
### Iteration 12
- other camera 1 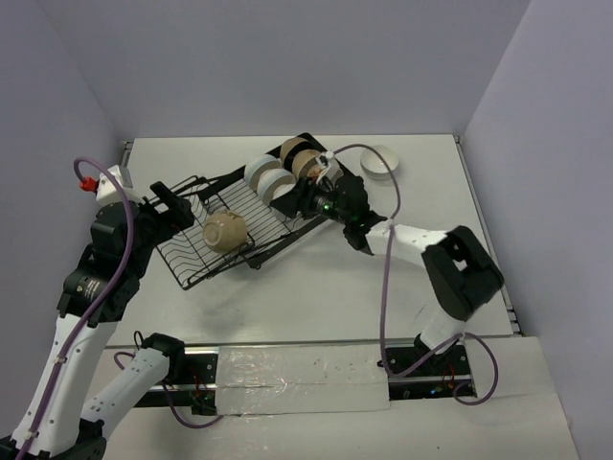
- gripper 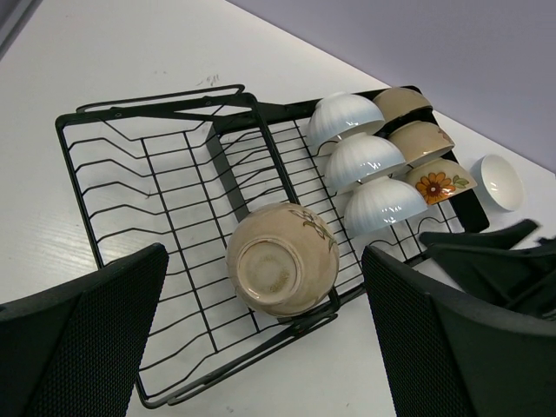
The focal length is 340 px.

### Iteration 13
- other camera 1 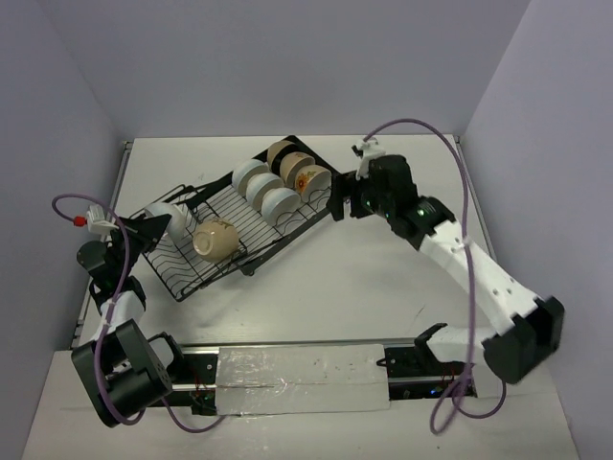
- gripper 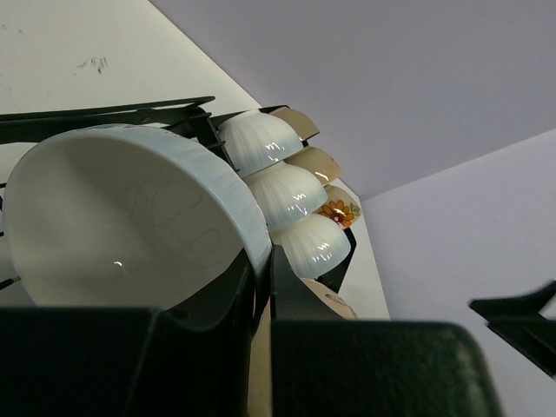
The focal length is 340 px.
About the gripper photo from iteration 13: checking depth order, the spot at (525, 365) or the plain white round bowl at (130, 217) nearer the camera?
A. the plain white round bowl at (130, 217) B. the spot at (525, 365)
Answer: A. the plain white round bowl at (130, 217)
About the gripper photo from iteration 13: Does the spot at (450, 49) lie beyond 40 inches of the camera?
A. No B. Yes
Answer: A. No
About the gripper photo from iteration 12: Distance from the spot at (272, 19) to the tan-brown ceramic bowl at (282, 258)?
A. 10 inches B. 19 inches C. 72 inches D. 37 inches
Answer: B. 19 inches
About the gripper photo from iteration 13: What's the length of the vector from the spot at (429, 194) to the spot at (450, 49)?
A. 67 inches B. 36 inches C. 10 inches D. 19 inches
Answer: D. 19 inches
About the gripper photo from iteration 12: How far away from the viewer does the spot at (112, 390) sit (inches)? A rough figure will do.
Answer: 4 inches
